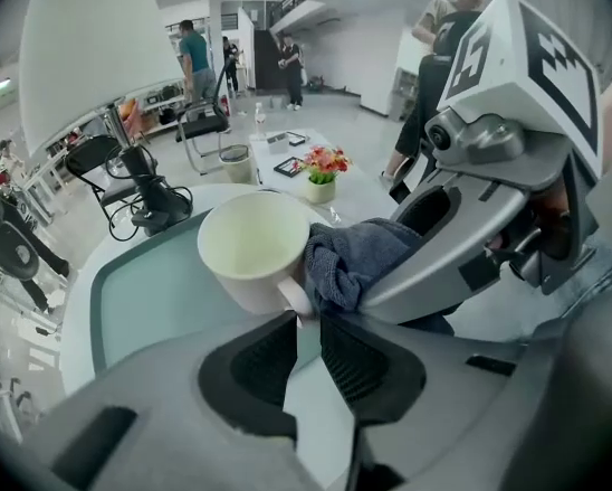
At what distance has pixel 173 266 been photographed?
0.194 meters

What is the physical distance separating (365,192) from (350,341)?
69.3 cm

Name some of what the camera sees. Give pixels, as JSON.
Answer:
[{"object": "mug", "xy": [250, 249]}]

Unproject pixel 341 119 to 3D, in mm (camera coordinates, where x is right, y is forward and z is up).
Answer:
(700, 2785, 2501)

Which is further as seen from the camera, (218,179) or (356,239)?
(218,179)

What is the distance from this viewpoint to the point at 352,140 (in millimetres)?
2198

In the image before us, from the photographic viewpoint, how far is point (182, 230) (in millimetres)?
224

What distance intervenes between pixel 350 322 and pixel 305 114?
3864 mm

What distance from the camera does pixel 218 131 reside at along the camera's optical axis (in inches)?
47.13

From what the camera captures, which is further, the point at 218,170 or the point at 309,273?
the point at 218,170

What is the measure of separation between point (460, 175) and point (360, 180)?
2.329 feet

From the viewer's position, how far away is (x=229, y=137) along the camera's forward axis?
2.100 metres

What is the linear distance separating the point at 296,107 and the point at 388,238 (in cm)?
430.0

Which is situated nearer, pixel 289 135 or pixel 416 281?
pixel 416 281

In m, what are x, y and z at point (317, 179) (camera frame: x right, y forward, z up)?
(0.041, 0.565, 0.232)

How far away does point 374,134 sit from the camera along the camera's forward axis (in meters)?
2.414

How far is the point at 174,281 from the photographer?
7.19 inches

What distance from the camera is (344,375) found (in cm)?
8.2
